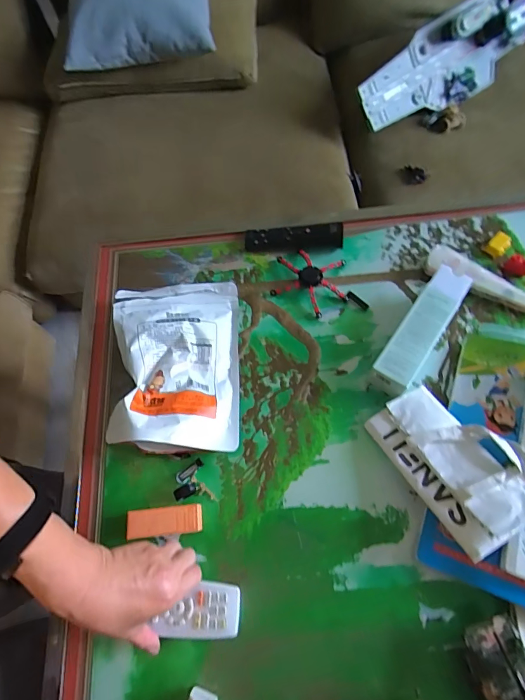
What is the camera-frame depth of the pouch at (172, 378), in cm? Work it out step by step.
Opposite edges: (172, 286), (172, 453)
True span across the view ≈ 22.1 cm
Span in pixels = 453 - 286 = 167 px
Focal length ≈ 400 px
Depth = focal length · true span / span in pixels = 400 · 22.1 / 167 = 52.9 cm
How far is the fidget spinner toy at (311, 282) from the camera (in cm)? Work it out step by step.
Opposite edges: (270, 294), (345, 294)
True span across the view ≈ 11.1 cm
Span in pixels = 345 - 270 = 75 px
Depth = focal length · true span / span in pixels = 400 · 11.1 / 75 = 59.2 cm
